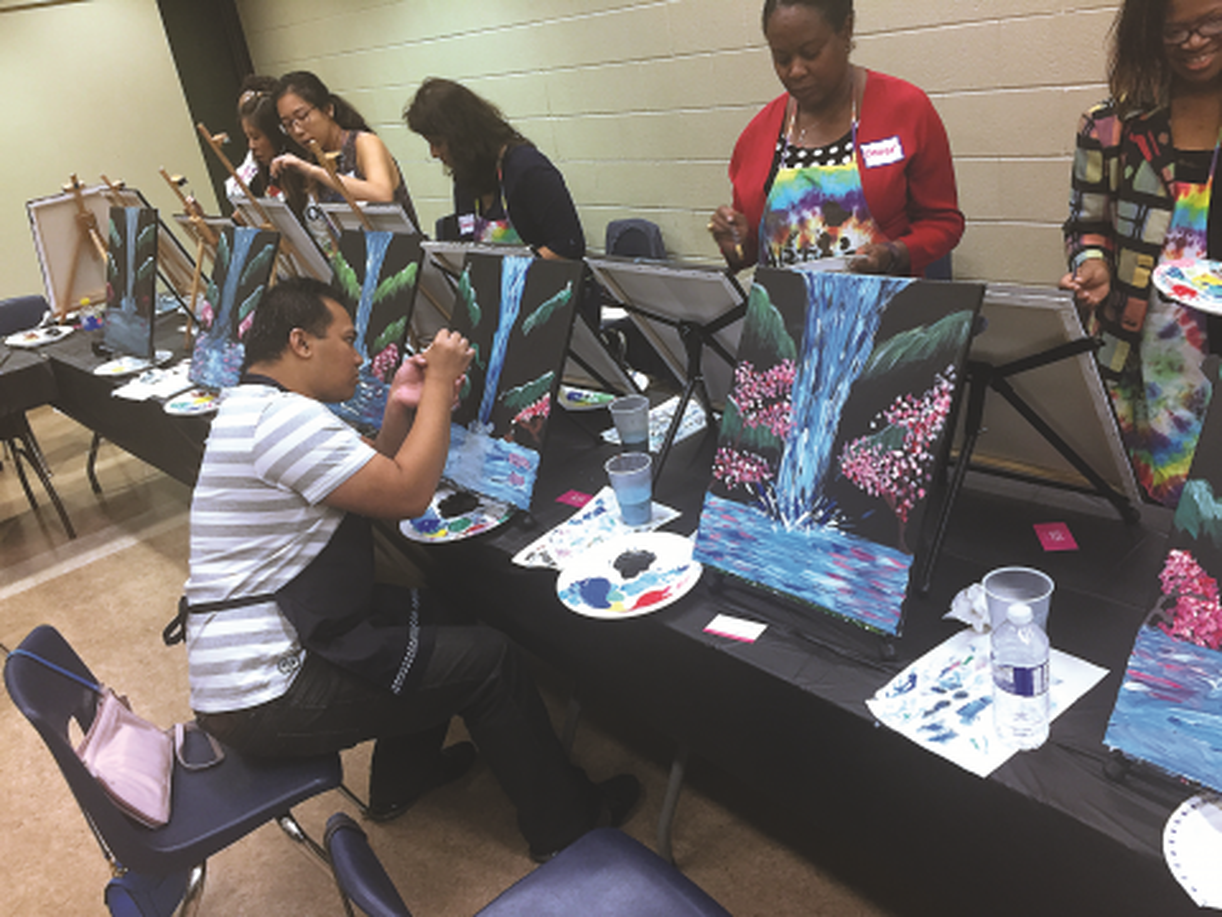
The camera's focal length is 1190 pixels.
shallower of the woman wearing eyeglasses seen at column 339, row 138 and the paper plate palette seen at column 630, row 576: the paper plate palette
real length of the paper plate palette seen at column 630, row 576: 0.23 m
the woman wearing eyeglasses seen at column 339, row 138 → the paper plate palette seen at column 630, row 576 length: 2.03 m
